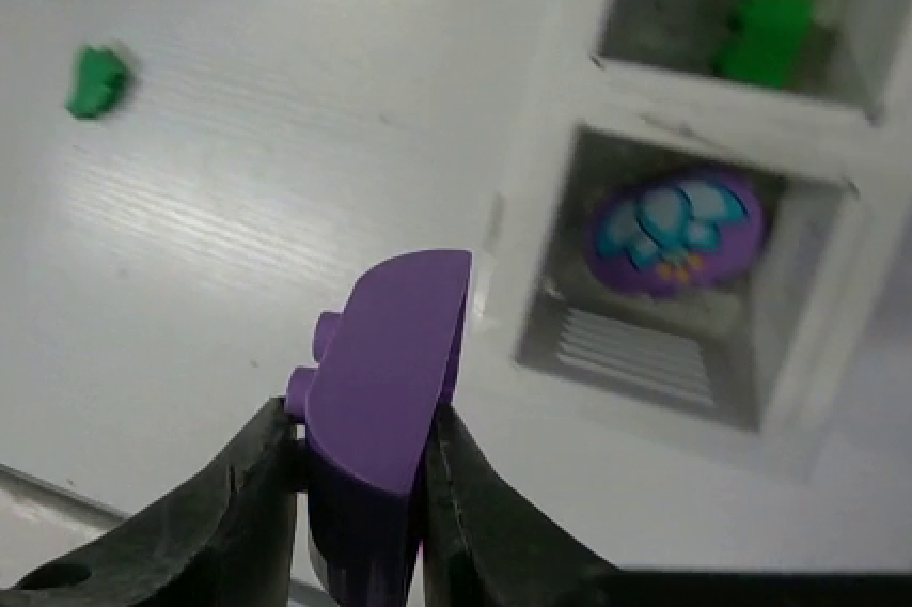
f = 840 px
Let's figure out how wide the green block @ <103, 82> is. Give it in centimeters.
2.4

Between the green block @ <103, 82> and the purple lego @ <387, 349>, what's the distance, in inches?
12.3

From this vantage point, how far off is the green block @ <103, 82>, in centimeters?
39.7

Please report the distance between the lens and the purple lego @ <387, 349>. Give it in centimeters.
14.1

